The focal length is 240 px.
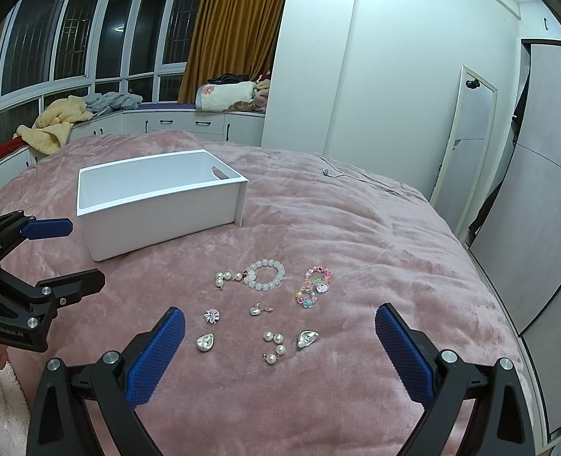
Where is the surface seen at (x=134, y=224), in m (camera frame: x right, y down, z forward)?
(-0.219, -0.008, 0.307)

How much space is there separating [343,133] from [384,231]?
1.021m

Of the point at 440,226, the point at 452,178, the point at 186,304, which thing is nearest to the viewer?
the point at 186,304

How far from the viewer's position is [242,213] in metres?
0.442

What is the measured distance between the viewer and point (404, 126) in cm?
123.8

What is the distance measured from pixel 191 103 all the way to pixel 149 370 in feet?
7.889

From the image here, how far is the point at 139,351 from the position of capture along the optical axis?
66 mm

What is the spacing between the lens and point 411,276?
1.183ft

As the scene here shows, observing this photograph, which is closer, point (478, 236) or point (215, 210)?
point (215, 210)

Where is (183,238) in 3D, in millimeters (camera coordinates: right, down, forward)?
(-170, 17, 387)

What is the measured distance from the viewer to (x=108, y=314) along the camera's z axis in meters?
0.231

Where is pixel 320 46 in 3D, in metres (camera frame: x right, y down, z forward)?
(0.224, -1.032, 1.032)

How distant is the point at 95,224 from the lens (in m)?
0.255

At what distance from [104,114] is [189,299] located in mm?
2191

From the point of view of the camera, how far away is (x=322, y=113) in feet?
4.113

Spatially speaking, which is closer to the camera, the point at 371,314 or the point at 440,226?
the point at 371,314

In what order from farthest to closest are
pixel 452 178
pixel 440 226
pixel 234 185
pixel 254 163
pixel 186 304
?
pixel 452 178 → pixel 254 163 → pixel 440 226 → pixel 234 185 → pixel 186 304

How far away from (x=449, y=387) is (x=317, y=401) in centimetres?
20.1

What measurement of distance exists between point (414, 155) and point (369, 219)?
3.697ft

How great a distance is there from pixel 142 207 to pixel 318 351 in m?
0.308

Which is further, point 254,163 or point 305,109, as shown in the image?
point 305,109

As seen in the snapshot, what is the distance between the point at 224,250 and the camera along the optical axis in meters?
0.378

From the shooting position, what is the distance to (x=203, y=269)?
0.337 meters
